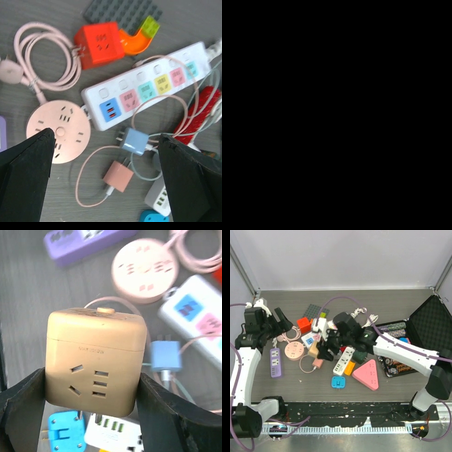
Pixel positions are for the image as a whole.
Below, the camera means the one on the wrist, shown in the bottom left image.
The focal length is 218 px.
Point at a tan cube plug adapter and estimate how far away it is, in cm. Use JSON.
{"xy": [95, 363], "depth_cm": 12.2}
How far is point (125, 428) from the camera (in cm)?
31.2
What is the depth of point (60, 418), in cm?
33.5
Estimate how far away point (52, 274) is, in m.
0.39
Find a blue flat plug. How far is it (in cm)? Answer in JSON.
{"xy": [63, 433], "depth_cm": 33.1}
